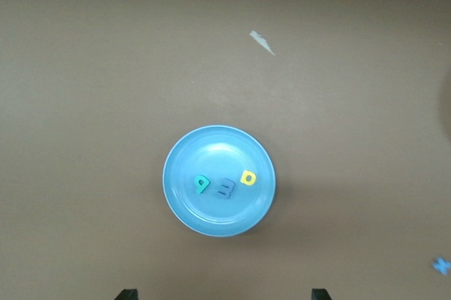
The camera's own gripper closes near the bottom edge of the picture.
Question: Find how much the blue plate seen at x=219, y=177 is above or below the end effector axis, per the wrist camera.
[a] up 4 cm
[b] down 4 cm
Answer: [a]

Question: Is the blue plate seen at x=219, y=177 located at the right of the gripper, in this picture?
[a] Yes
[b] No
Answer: [b]

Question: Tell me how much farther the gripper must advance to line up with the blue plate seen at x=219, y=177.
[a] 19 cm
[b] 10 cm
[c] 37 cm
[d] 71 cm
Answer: [c]

